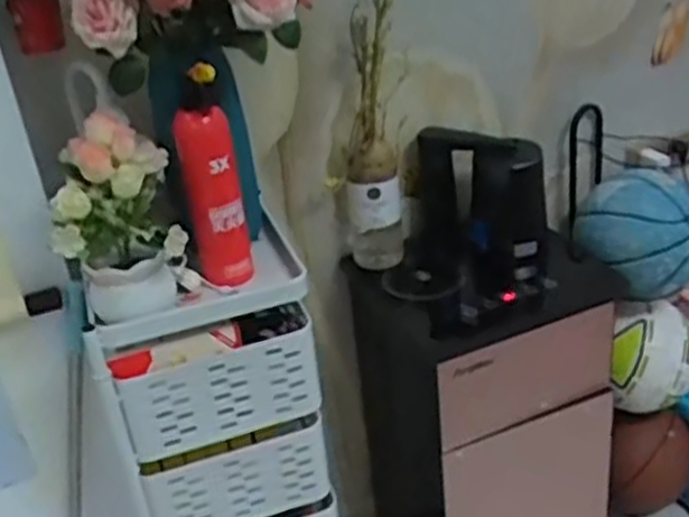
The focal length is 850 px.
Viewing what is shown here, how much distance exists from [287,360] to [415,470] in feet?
2.20

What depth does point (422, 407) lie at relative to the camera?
63.32 inches

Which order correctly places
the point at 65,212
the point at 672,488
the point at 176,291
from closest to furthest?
1. the point at 65,212
2. the point at 176,291
3. the point at 672,488

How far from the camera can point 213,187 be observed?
43.09 inches

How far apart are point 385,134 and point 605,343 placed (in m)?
0.54

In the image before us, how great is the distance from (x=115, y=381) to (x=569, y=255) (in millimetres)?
884

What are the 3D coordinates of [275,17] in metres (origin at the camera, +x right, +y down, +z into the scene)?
(-0.081, -0.282, 0.999)

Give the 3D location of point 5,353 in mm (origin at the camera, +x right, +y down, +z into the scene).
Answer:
(-461, 129, 1172)

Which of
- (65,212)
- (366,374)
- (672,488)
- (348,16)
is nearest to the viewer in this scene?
(65,212)

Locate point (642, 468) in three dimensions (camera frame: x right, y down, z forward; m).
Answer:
(0.626, 0.440, 1.777)

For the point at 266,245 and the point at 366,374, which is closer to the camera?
the point at 266,245

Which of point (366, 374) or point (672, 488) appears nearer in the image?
point (366, 374)

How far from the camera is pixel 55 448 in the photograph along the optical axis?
1272 millimetres

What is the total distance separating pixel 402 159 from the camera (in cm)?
150.9

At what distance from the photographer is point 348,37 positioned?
4.552 ft

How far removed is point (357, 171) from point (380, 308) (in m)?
0.24

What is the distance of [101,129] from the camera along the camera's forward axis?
40.12 inches

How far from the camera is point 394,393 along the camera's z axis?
161.0cm

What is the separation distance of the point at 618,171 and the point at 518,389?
55.9 centimetres

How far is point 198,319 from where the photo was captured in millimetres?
1084

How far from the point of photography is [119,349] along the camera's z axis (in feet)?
3.53

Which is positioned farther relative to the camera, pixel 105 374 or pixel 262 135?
pixel 262 135

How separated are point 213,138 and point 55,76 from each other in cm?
26.2
